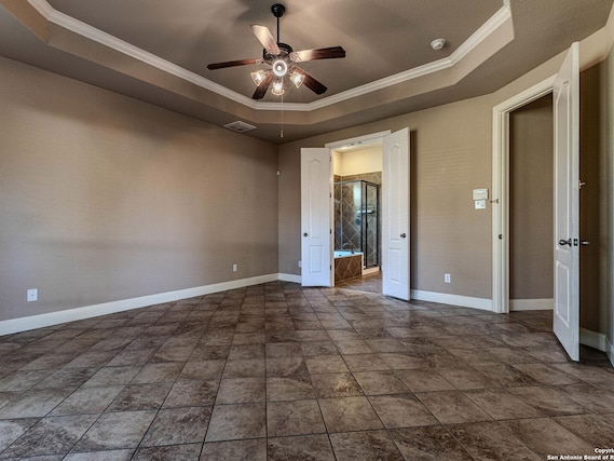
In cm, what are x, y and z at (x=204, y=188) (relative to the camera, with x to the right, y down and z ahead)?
(-159, -65, 456)

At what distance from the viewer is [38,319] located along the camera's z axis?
2967mm

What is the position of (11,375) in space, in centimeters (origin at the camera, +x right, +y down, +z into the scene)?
(-206, 101, 201)

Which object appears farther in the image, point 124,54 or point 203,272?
point 203,272

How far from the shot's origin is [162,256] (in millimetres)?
4041

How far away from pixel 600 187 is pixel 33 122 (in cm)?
519

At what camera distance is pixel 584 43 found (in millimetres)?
2648

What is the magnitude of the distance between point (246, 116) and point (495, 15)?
3.12 m

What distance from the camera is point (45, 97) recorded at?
9.84 feet

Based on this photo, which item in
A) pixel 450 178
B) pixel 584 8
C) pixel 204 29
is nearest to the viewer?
pixel 584 8

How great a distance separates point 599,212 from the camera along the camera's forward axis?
2.55m

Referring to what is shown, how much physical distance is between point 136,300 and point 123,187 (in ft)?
4.72

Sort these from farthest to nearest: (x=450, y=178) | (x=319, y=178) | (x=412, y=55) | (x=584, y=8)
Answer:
(x=319, y=178) → (x=450, y=178) → (x=412, y=55) → (x=584, y=8)

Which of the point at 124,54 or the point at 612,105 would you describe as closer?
the point at 612,105

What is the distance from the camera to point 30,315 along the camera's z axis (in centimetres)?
292

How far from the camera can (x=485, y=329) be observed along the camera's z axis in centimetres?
308

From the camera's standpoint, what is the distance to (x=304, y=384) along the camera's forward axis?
6.47 ft

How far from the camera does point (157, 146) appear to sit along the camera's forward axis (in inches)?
156

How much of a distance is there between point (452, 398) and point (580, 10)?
287 centimetres

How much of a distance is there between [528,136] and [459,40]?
157 centimetres

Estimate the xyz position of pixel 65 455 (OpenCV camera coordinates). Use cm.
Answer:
(-110, 102, 132)

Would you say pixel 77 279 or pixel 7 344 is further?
pixel 77 279

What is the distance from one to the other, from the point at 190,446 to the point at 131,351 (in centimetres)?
140
